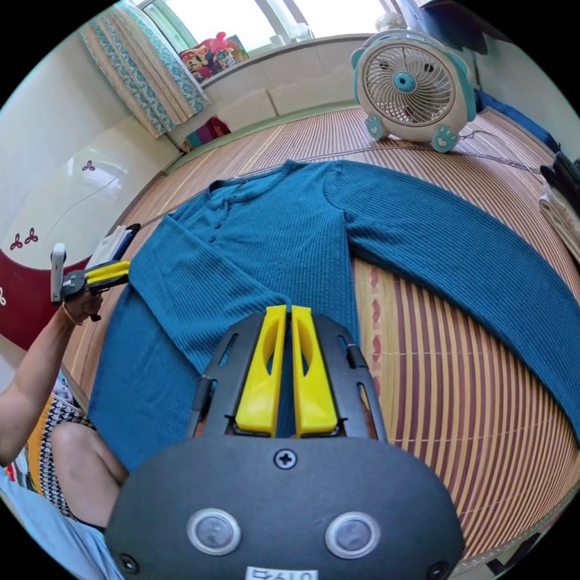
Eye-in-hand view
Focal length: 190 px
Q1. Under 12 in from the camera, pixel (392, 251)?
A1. yes

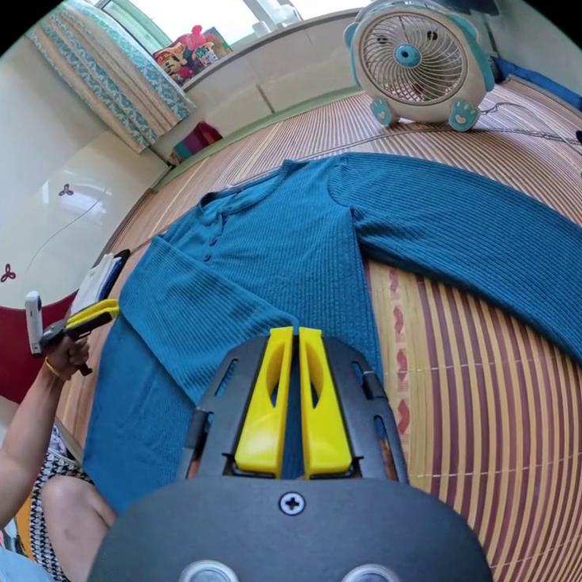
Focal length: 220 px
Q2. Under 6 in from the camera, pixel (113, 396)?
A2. no

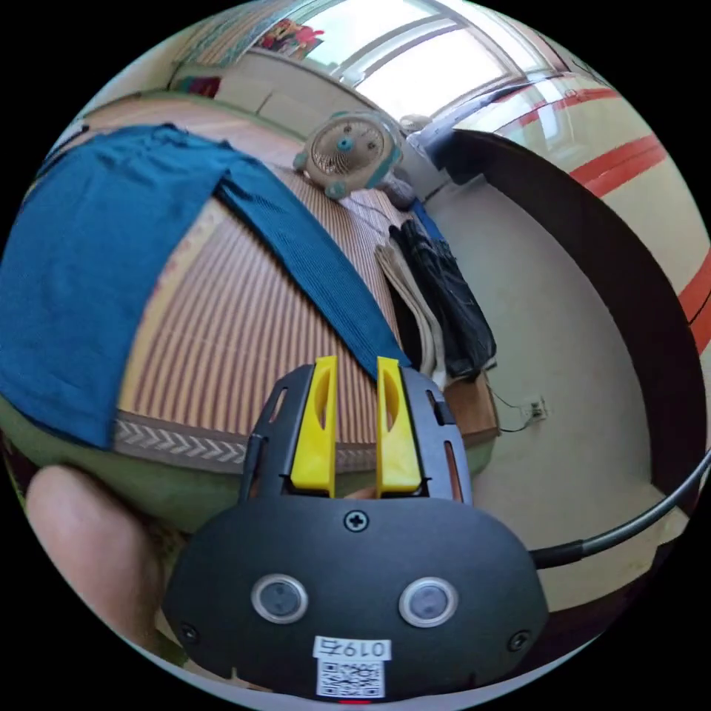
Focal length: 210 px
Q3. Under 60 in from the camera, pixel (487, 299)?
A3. yes

